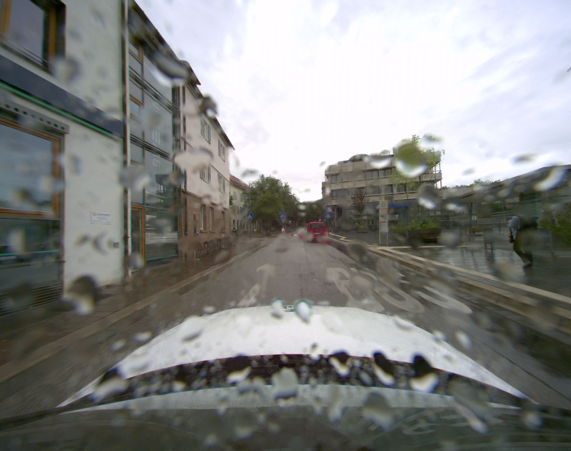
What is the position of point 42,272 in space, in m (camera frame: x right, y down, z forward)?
(-5.06, 0.97, 4.38)

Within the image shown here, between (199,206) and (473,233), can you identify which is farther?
(473,233)

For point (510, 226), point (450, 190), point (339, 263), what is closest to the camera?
point (510, 226)

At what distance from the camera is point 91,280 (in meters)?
5.27

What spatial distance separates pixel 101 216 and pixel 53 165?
4.61 ft

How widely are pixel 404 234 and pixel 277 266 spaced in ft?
37.4

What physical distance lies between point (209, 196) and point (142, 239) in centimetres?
636

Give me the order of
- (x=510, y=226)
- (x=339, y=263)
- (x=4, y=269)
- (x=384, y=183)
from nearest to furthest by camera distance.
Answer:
(x=4, y=269)
(x=510, y=226)
(x=339, y=263)
(x=384, y=183)

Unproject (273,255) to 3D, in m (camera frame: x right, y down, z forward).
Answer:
(-0.80, 1.58, 10.77)

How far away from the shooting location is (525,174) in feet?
26.0

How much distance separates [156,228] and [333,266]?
6924 mm

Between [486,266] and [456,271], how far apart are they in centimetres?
106

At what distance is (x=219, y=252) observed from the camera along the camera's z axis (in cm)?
1260

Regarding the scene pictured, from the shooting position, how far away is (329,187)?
46.9 metres

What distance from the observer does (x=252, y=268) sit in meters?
7.69

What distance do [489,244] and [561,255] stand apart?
13.7 ft

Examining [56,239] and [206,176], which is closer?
[56,239]

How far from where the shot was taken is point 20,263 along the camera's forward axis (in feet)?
13.2

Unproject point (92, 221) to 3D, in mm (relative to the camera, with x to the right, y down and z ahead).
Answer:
(-4913, -77, 5330)

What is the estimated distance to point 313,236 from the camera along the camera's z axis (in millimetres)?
18632

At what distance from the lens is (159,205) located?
9850 millimetres

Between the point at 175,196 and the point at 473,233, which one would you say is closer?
the point at 175,196

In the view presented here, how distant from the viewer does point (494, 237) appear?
10024mm
